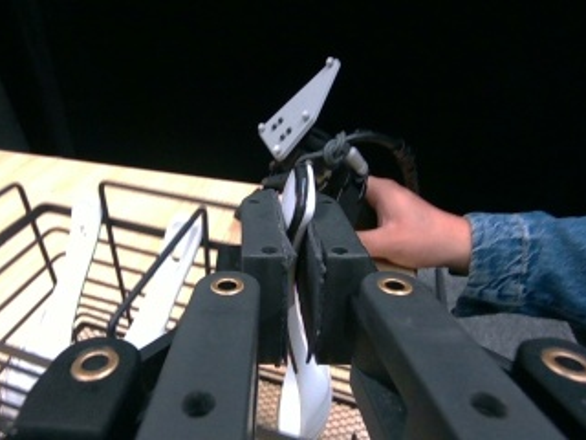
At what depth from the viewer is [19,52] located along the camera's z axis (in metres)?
1.189

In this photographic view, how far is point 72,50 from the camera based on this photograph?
1.141 m

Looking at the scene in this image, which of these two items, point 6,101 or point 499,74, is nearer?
point 499,74

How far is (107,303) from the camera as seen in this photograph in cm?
30.8

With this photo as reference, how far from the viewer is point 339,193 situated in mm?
324

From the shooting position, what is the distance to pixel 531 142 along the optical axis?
40.83 inches

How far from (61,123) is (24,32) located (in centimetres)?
30.0

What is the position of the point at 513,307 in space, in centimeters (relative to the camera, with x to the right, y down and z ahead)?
(19.1, 7.6, 36.4)

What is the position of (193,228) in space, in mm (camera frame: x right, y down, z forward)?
(-46, 4, 178)

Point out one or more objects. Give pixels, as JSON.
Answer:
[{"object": "thin spoon", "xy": [293, 404]}]

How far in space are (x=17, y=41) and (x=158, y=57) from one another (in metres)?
0.501

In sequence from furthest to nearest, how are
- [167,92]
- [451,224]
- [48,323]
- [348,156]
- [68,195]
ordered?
[167,92] → [68,195] → [451,224] → [348,156] → [48,323]

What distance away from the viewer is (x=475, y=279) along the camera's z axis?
36.1 centimetres

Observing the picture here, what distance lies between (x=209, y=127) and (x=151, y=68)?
235mm

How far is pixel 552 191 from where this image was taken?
1.111 m

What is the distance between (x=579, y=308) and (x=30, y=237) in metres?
0.496

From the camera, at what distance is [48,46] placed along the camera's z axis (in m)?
1.152

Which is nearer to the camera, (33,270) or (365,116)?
(33,270)
